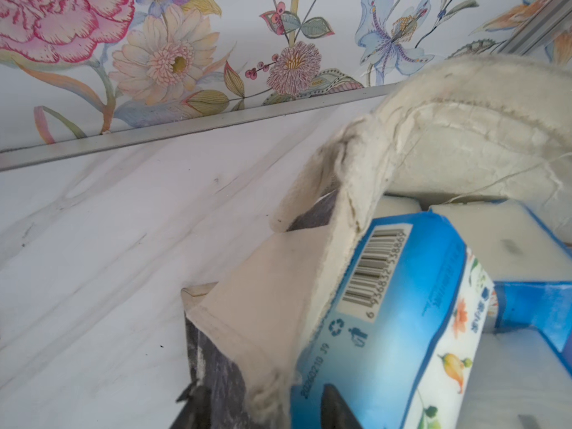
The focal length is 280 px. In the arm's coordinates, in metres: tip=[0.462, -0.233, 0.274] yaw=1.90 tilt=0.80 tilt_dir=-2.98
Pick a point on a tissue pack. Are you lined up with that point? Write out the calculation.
Tissue pack: at (541, 279)
Spot straight below the gripper: (267, 401)
Gap right in the picture ≈ 0.154 m
Gap up in the picture ≈ 0.047 m
Picture right, in the arm's axes = (cos(yaw), sin(yaw)) = (cos(1.90), sin(1.90)) = (-0.323, 0.946)
Picture up, in the arm's axes = (-sin(yaw), cos(yaw)) = (-0.946, -0.323)
Move = gap right × picture right + gap up × picture up = 0.154 × (-0.323, 0.946) + 0.047 × (-0.946, -0.323) = (-0.094, 0.131) m
Goal = tip + move = (0.462, -0.233) + (-0.094, 0.131) = (0.368, -0.102) m
Distance to move = √((-0.094)² + 0.131²) = 0.161 m
Lined up (within 0.02 m)? 0.161 ≥ 0.02, so no
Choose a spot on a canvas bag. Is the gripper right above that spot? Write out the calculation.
Canvas bag: at (493, 127)
Spot straight below the gripper: (267, 401)
Gap right in the picture ≈ 0.126 m
Gap up in the picture ≈ 0.122 m
Picture right, in the arm's axes = (cos(yaw), sin(yaw)) = (cos(1.90), sin(1.90)) = (-0.323, 0.946)
Picture up, in the arm's axes = (-sin(yaw), cos(yaw)) = (-0.946, -0.323)
Move = gap right × picture right + gap up × picture up = 0.126 × (-0.323, 0.946) + 0.122 × (-0.946, -0.323) = (-0.156, 0.080) m
Goal = tip + move = (0.462, -0.233) + (-0.156, 0.080) = (0.306, -0.153) m
Distance to move = √((-0.156)² + 0.080²) = 0.175 m
Lined up (within 0.02 m)? 0.175 ≥ 0.02, so no
